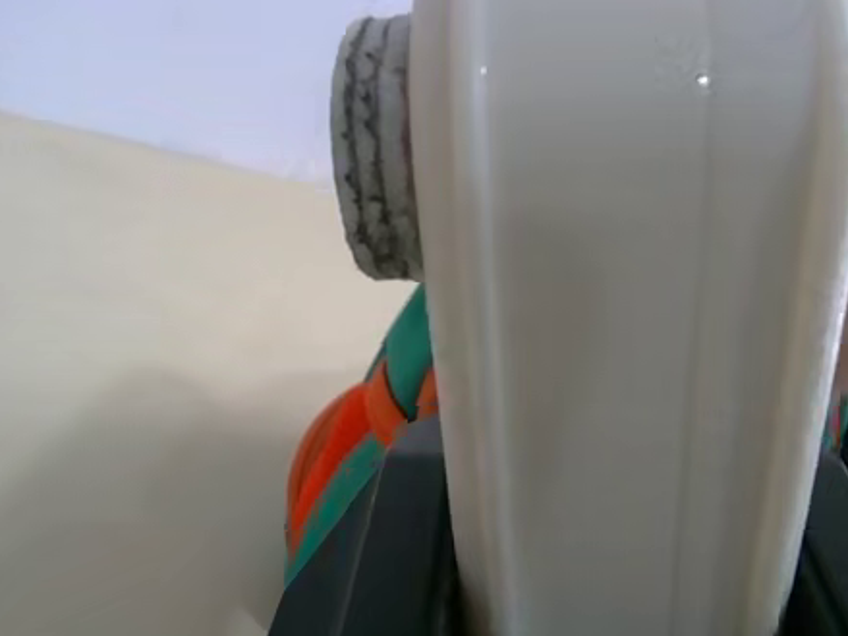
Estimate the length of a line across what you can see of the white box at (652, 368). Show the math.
Real size ≈ 3.0 cm
Edge pixels: (437, 368), (831, 368)
Size in pixels = 831 - 437 = 394 px
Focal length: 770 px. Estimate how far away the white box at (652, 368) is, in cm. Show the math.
Depth = focal length × real size / size in pixels = 770 × 3.0 / 394 = 5.9 cm
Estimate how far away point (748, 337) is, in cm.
5.7
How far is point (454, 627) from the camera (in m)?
0.062
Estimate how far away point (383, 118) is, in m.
0.063
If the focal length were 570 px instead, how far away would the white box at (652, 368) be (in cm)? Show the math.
Depth = focal length × real size / size in pixels = 570 × 3.0 / 394 = 4.3 cm
